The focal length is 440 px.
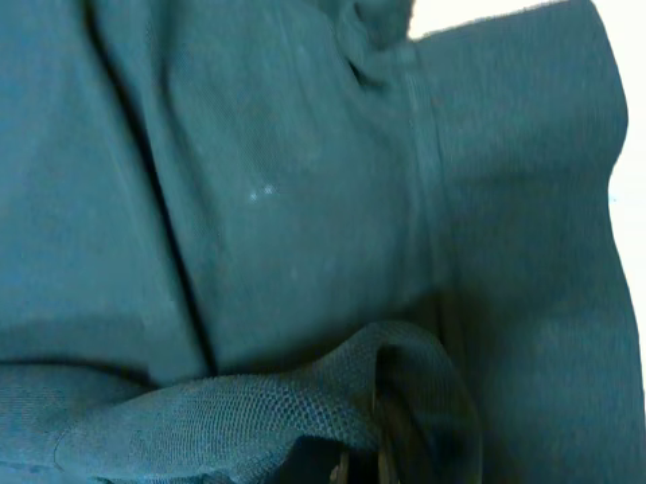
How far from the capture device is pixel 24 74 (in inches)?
8.52

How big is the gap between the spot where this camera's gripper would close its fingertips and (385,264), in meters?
0.068

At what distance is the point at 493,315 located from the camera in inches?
5.54

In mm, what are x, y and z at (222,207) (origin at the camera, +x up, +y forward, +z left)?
(14, 179, 39)

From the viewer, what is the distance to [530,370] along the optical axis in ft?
0.447

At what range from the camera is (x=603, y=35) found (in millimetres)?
133

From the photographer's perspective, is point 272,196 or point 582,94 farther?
point 272,196

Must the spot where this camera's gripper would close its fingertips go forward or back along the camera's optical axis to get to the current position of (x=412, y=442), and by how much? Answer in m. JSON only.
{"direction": "back", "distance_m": 0.031}

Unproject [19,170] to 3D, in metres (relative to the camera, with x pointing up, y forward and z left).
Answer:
(0.034, 0.215, 0.141)

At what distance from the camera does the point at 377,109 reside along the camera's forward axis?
15.6 cm

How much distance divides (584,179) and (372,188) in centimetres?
7.2

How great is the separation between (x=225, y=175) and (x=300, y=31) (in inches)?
2.47

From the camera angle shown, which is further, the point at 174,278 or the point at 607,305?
the point at 174,278

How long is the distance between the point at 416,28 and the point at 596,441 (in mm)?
156

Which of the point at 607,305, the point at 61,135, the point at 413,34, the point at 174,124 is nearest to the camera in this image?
the point at 607,305

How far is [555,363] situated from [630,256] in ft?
0.143

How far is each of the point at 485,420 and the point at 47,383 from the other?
0.590 feet

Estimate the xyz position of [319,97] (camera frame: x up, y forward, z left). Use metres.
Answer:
(0.055, 0.165, 0.001)

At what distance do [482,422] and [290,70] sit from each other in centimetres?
14.5

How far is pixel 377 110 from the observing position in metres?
0.156

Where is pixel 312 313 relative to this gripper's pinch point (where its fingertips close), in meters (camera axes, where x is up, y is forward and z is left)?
(0.007, 0.073, 0.012)

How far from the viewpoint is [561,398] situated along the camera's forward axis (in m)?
0.133

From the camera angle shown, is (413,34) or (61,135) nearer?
(413,34)

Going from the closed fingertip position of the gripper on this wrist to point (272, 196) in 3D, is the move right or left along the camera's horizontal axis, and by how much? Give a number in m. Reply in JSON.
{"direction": "left", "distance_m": 0.027}

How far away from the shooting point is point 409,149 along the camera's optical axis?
0.151 m

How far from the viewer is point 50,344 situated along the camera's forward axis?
21.2cm

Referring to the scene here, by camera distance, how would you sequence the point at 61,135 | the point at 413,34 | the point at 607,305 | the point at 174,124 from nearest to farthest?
the point at 607,305
the point at 413,34
the point at 174,124
the point at 61,135
